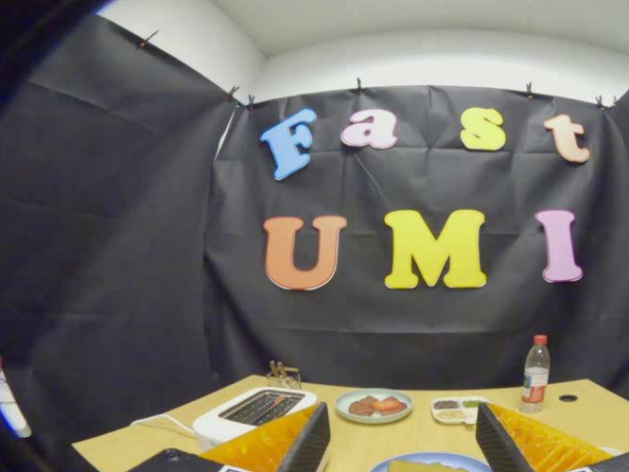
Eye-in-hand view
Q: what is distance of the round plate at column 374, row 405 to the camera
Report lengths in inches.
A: 25.6 in.
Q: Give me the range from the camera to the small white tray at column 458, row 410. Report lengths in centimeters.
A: 55.8 cm.
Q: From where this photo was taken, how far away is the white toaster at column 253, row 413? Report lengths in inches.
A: 13.7 in.
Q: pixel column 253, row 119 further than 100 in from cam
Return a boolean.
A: False
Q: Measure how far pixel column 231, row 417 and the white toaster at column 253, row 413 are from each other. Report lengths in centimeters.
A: 4.1 cm.
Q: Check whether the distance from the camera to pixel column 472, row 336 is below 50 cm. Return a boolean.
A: False
